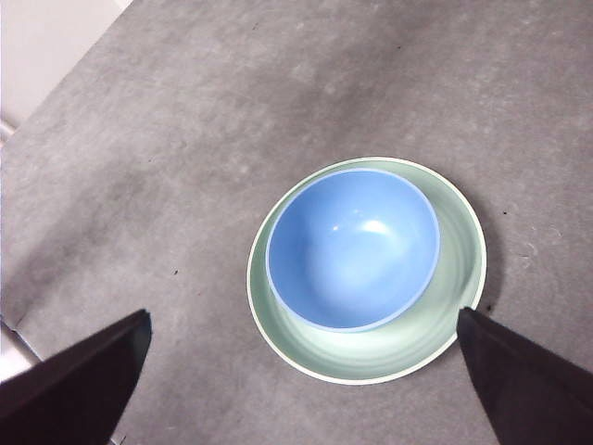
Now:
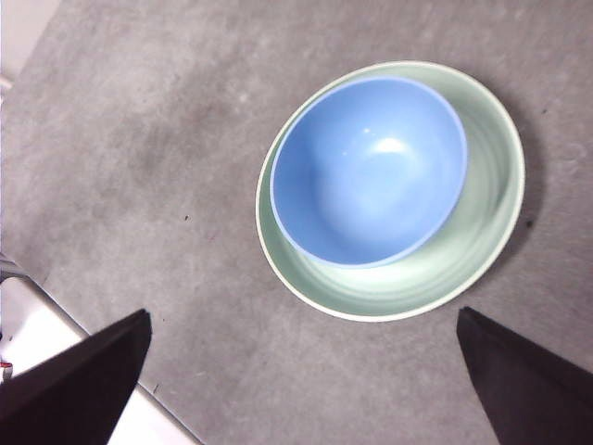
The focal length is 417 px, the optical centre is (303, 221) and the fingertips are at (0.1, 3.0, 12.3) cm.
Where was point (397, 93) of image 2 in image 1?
[383, 183]
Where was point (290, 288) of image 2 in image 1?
[272, 347]
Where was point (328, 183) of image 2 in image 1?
[317, 251]
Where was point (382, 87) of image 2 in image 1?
[372, 178]
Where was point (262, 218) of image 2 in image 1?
[253, 277]
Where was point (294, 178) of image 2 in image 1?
[287, 244]
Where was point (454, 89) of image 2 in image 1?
[431, 186]
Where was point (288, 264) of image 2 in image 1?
[273, 324]
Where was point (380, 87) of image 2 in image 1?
[370, 178]
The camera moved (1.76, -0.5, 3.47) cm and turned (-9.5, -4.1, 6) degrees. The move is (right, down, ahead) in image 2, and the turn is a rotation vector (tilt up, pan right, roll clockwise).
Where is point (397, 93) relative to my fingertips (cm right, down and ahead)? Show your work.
In image 1: (383, 183)
Lens distortion: small
Corrected for the turn = (383, 183) rotated by (9.5, 4.1, -6) degrees = (409, 100)
Disparity in x = 409 - 397 = 12 px
Pixels from centre = 409 - 303 = 106 px
Depth = (focal length · move right - pixels from centre · move ahead) / disparity = (417 · 1.76 - 106 · 3.47) / 12 = (733.92 - 367.82) / 12 = 366.1 / 12 = 30.5 cm
Right of the camera = (x - centre x) · depth / focal length = (397 - 303) · 30.5 / 417 = 6.9 cm
Down from the camera = (y - centre y) · depth / focal length = (93 - 221) · 30.5 / 417 = -9.4 cm
From the fingertips = (right, down, depth) - fingertips = (6.9, -9.4, 30.5) - (0.1, 3.0, 12.3) = (6.8, -12.4, 18.2) cm
Between the fingers? no
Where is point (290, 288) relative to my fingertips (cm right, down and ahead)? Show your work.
In image 1: (272, 347)
Lens distortion: small
Corrected for the turn = (272, 347) rotated by (9.5, 4.1, -6) degrees = (312, 275)
Disparity in x = 312 - 290 = 22 px
Pixels from centre = 312 - 303 = 9 px
Depth = (focal length · move right - pixels from centre · move ahead) / disparity = (417 · 1.76 - 9 · 3.47) / 22 = (733.92 - 31.23) / 22 = 702.69 / 22 = 31.9 cm
Right of the camera = (x - centre x) · depth / focal length = (290 - 303) · 31.9 / 417 = -1.0 cm
Down from the camera = (y - centre y) · depth / focal length = (288 - 221) · 31.9 / 417 = 5.1 cm
From the fingertips = (right, down, depth) - fingertips = (-1.0, 5.1, 31.9) - (0.1, 3.0, 12.3) = (-1.1, 2.1, 19.6) cm
Between the fingers? no
